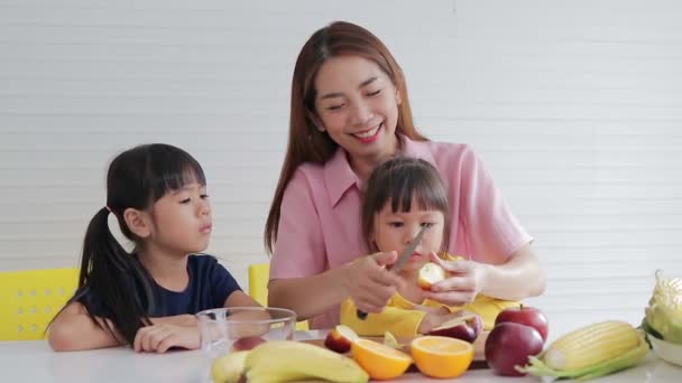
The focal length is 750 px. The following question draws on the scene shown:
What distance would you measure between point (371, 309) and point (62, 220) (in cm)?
183

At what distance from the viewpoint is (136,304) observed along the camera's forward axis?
1532mm

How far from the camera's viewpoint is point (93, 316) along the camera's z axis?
4.68 feet

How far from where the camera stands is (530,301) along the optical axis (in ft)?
10.5

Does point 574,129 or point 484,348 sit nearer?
point 484,348

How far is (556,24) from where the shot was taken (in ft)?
10.4

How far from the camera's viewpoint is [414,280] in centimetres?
153

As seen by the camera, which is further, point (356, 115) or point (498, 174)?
point (498, 174)

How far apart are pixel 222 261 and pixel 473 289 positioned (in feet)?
5.66

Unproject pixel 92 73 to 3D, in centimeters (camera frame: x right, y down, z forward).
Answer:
(-92, -44, 278)

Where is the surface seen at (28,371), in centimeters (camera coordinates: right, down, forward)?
(-49, 28, 118)

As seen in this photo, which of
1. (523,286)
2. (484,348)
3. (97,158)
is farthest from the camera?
(97,158)

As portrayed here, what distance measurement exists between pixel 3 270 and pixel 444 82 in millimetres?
1834

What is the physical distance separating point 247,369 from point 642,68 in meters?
2.80

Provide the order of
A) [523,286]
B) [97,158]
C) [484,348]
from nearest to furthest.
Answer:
[484,348]
[523,286]
[97,158]

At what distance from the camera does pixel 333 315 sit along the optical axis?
177 cm

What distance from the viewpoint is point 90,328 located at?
137 centimetres

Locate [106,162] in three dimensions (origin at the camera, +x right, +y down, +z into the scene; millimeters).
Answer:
(-871, -106, 2773)

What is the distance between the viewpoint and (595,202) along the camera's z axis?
10.5 feet

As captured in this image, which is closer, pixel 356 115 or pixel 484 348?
pixel 484 348

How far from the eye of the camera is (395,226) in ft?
5.21

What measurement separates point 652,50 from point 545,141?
641 mm

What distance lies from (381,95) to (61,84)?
1569 mm
